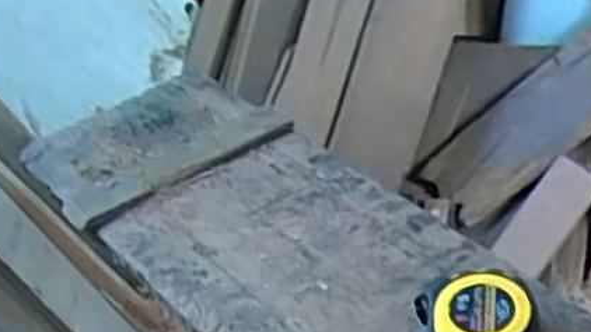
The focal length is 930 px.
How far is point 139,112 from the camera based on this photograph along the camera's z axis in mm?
764

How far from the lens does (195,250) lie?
24.78 inches

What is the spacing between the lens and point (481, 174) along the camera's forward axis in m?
1.388

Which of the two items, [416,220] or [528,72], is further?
[528,72]

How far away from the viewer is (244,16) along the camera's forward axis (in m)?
1.612

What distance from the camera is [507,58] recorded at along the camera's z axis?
139.4cm

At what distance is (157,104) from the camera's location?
77.1 centimetres

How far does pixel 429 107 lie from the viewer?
139.4cm

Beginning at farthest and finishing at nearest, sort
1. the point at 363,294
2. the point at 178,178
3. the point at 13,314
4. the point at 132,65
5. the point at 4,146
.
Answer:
the point at 132,65 → the point at 4,146 → the point at 13,314 → the point at 178,178 → the point at 363,294

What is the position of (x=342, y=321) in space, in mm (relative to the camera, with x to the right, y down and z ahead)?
(29, 95, 565)

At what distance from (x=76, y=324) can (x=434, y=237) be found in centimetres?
61.7

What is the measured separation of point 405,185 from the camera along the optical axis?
1.398 metres

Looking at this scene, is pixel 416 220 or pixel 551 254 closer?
pixel 416 220

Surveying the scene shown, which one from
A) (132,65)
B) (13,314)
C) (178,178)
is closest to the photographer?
(178,178)

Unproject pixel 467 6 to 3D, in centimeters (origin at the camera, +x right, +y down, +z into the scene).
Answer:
(26.6, -24.8, 145.7)

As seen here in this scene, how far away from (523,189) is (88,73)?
2.145 ft

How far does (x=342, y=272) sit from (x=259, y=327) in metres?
0.069

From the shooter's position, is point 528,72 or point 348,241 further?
point 528,72

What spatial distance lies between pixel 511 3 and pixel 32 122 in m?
0.753

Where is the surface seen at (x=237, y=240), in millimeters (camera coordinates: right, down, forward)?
(-40, 51, 634)

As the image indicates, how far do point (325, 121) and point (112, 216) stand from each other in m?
0.742

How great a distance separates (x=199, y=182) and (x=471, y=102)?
31.31 inches

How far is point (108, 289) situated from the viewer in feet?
3.748
